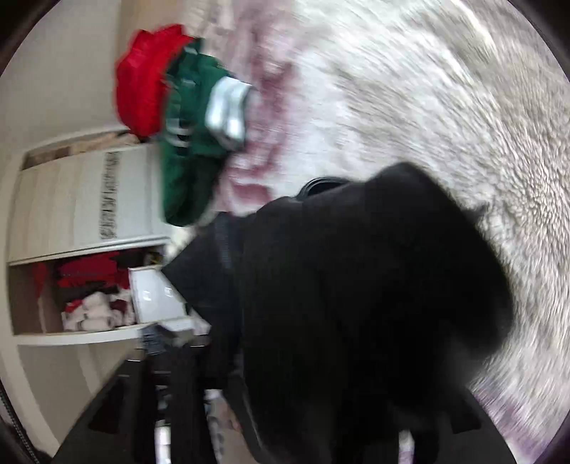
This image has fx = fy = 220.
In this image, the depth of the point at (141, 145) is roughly 4.8 feet.
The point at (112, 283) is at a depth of 4.0 feet.
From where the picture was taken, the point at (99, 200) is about 3.9 feet away.
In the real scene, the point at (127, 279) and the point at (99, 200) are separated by 2.1 feet, point to point.
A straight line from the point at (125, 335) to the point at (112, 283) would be 1.2 feet long.
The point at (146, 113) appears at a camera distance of 2.2 feet.
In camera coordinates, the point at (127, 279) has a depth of 4.2 feet.
